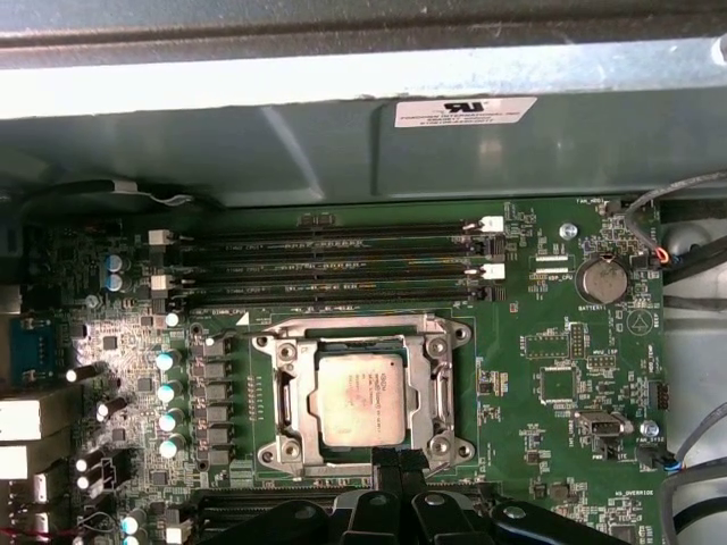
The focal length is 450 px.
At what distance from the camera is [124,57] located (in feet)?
0.21

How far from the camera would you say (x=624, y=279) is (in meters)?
0.20

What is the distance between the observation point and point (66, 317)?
0.22 m

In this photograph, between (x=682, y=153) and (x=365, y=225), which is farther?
(x=365, y=225)

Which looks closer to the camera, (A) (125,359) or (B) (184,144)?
(B) (184,144)

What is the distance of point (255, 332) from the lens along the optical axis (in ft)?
0.70

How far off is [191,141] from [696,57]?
4.68 inches

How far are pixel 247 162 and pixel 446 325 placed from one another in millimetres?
115

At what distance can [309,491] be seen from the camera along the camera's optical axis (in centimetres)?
21.4

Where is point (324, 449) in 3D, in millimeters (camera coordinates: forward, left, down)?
(211, 18, 80)

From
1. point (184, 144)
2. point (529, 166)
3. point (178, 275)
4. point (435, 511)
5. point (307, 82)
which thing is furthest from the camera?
point (178, 275)

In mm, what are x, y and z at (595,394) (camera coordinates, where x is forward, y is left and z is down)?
(211, -110, 55)

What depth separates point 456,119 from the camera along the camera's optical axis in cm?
10.8

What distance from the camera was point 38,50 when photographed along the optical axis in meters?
0.07

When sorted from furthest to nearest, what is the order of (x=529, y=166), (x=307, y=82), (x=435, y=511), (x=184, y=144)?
(x=529, y=166) > (x=184, y=144) > (x=435, y=511) > (x=307, y=82)

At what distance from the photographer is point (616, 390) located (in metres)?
0.21

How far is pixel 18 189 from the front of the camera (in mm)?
157

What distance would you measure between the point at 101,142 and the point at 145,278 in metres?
0.10

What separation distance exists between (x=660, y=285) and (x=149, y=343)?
246mm

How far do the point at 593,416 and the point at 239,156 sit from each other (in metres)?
0.19

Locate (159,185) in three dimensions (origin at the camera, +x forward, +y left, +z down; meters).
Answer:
(0.180, 0.082, -0.038)

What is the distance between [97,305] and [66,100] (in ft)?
0.58

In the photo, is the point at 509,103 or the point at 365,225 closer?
the point at 509,103
